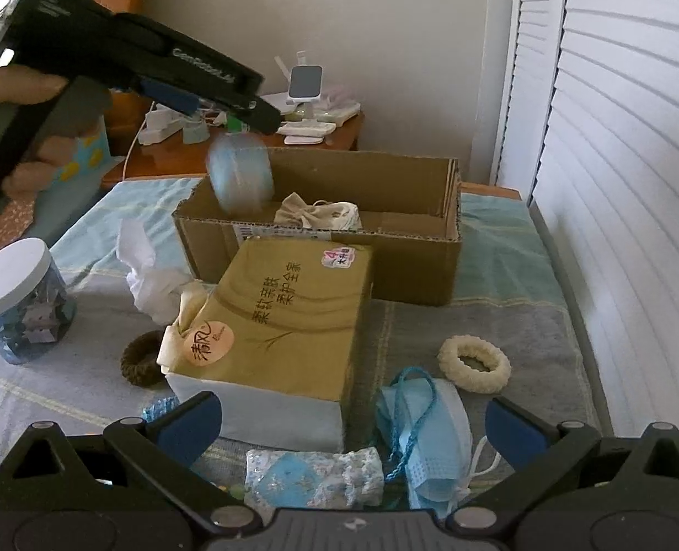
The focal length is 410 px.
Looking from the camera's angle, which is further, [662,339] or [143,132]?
[143,132]

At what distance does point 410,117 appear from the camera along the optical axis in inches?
37.04

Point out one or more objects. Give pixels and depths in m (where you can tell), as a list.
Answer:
- toy (241, 177)
- cream scrunchie (474, 363): 0.251 m
- box (413, 267): 0.289 m
- tan tissue pack (287, 322): 0.221 m
- blue lace pouch (314, 479)
- blue face mask (433, 446): 0.180 m

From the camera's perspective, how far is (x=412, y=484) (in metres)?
0.173

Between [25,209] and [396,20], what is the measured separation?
89.1cm

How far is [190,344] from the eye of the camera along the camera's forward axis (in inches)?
8.30

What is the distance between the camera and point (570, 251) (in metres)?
0.348

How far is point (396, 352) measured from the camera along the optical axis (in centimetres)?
27.5

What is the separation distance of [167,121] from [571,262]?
848 millimetres

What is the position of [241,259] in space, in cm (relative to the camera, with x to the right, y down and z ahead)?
(-6.5, -1.1, 27.1)

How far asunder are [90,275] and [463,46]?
33.94 inches

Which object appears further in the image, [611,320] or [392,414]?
[611,320]

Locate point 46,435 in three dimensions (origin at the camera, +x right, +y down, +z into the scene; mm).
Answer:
(-66, 34, 69)

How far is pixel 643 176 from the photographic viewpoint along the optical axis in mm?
217

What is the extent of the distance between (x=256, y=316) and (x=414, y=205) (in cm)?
22.9

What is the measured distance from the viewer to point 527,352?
0.860 ft

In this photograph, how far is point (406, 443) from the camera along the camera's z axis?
0.185 metres

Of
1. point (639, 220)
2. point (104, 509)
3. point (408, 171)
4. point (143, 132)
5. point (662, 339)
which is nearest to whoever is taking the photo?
point (104, 509)
